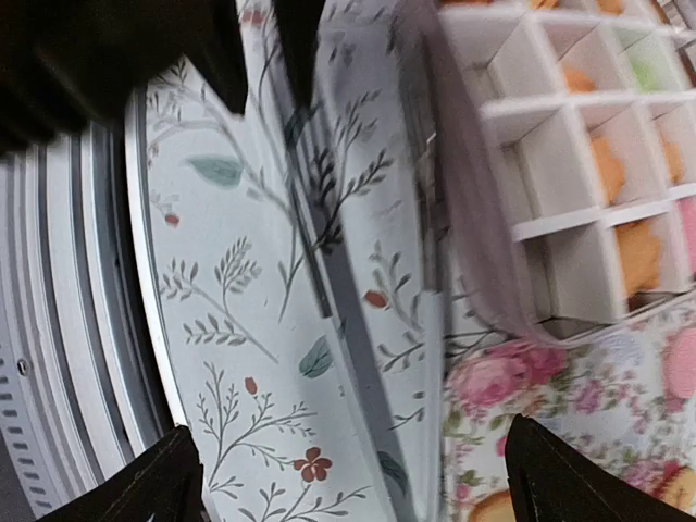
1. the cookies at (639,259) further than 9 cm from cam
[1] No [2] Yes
2
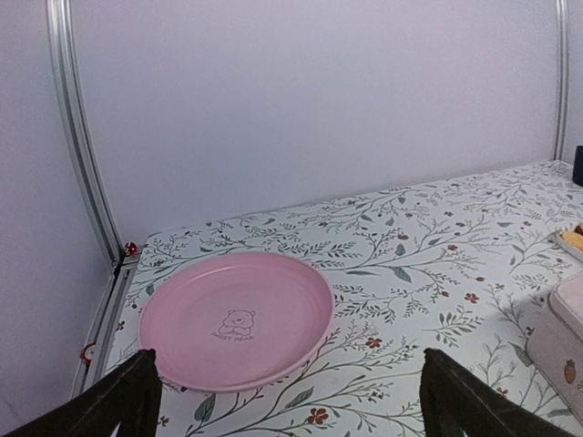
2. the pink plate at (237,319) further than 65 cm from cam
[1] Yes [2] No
2
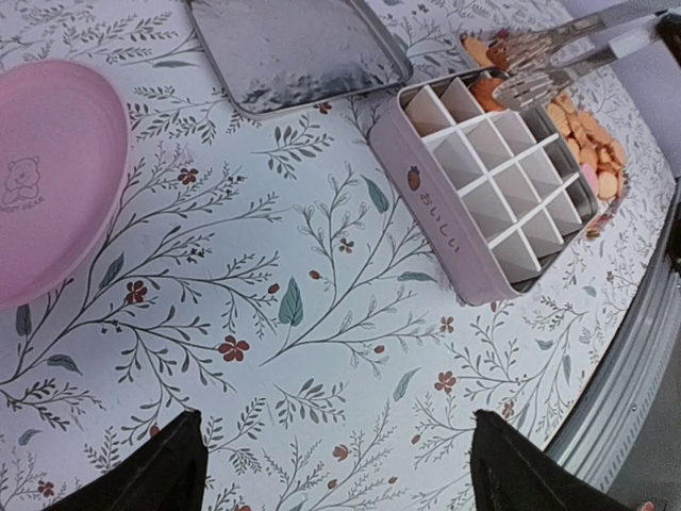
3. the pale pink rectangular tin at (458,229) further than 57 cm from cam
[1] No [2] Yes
1
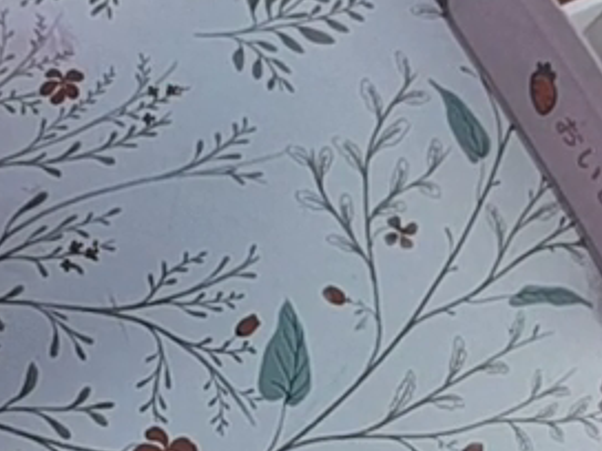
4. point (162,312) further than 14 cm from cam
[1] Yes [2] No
1
